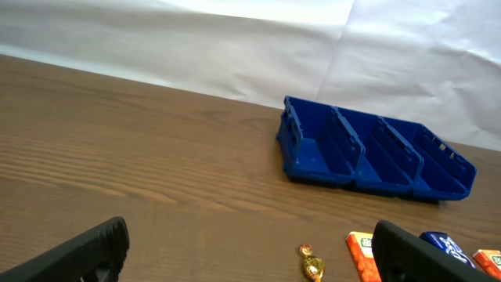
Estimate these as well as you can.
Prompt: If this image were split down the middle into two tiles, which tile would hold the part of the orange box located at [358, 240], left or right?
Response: right

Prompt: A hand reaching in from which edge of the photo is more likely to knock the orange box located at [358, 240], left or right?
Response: right

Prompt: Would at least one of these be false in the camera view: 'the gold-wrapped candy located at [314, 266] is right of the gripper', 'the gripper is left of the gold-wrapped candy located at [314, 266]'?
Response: no

